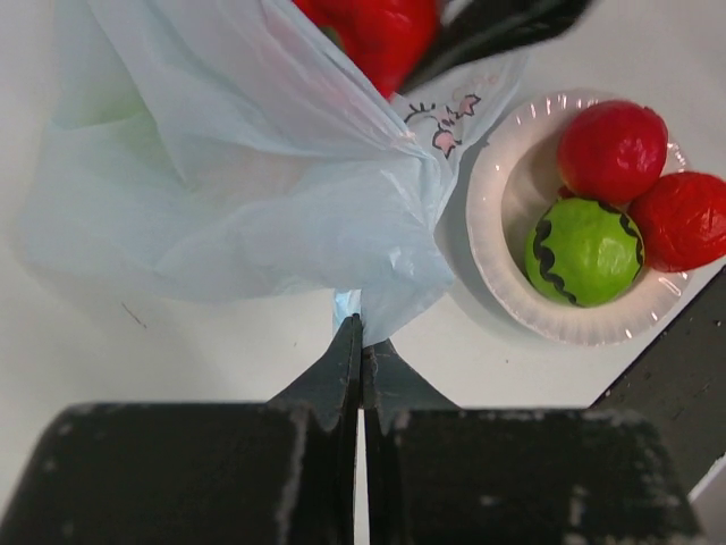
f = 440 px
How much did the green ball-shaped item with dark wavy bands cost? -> The photo doesn't show its price, so I can't tell.
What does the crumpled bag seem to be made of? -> Thin, translucent plastic.
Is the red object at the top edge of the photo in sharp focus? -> No, it looks blurry.
Taking depth into account, what's the distance between the point at column 366, row 40 and the green fruit near column 581, row 253, in m? -> 0.213 metres
